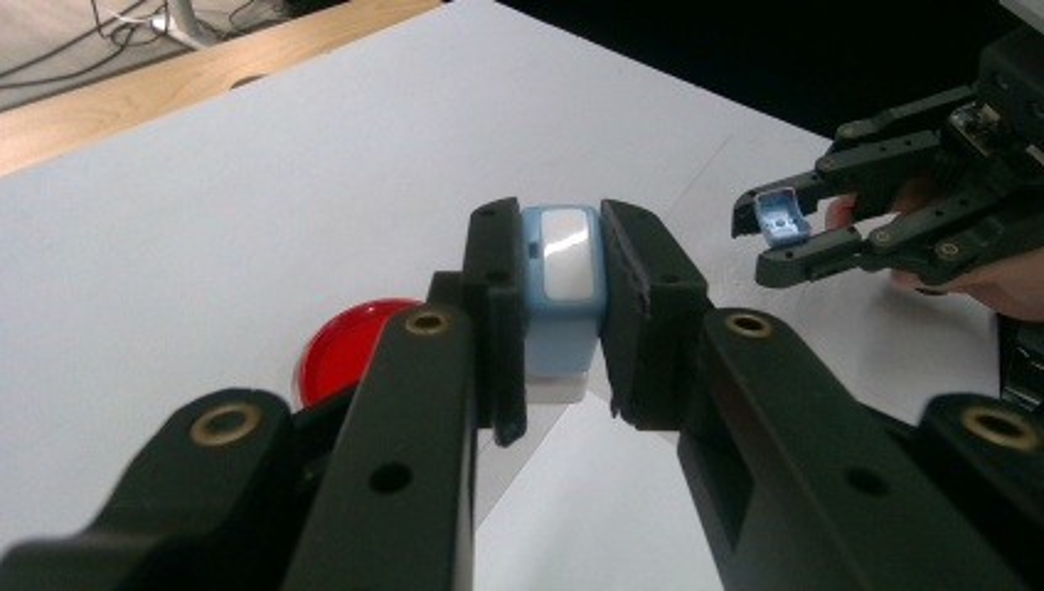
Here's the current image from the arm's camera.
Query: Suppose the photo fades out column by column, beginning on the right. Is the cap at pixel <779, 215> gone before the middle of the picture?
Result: yes
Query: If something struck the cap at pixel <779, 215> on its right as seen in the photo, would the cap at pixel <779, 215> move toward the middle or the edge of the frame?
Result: the middle
